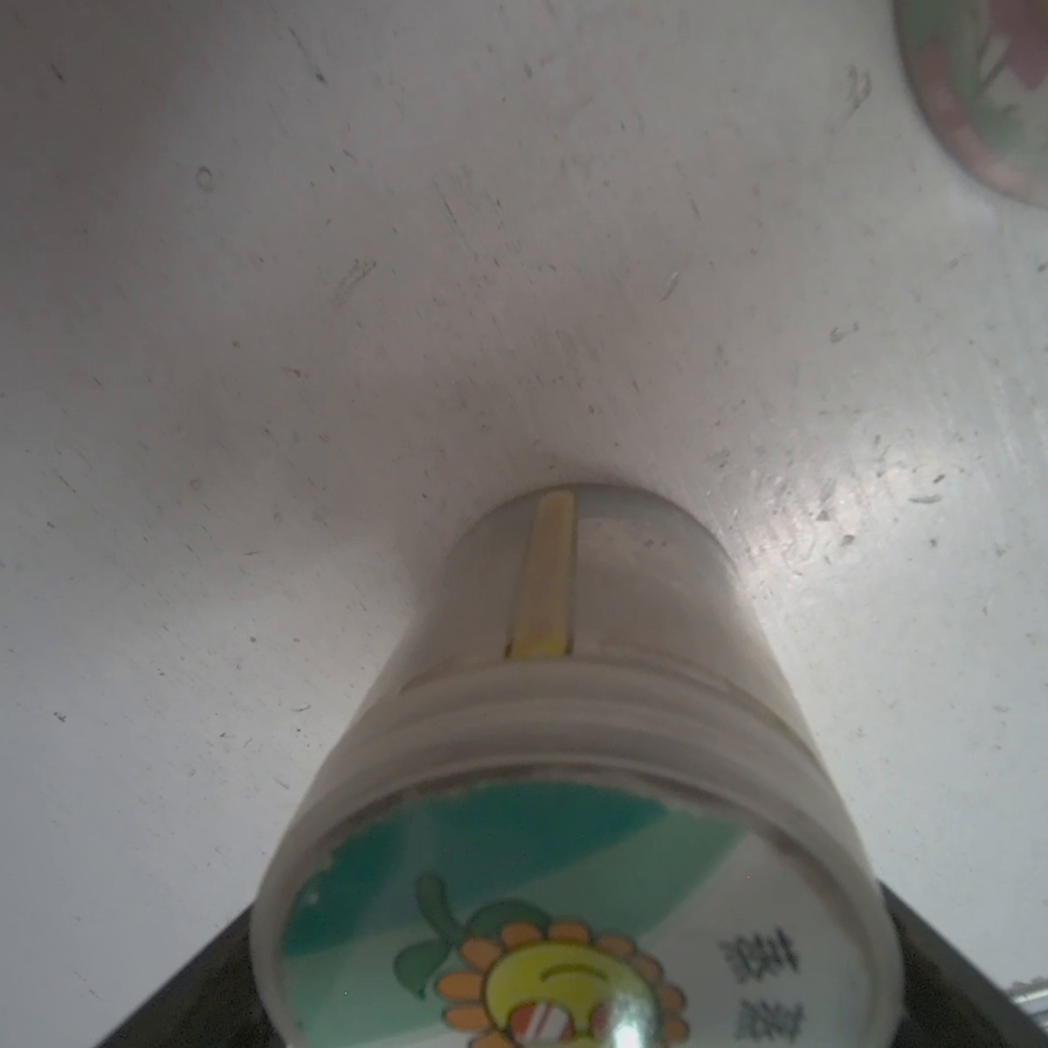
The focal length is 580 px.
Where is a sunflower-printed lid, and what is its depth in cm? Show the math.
Position in the image: (531, 911)
Edge pixels: (289, 913), (846, 913)
Span in pixels = 846 - 289 = 557 px
Physical span ≈ 6.1 cm
Distance from the camera = focal length × physical span / span in pixels = 580 × 6.1 / 557 = 6.4 cm
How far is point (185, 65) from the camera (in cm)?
10.4
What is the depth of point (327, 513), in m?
0.14
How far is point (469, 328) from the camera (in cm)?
11.8
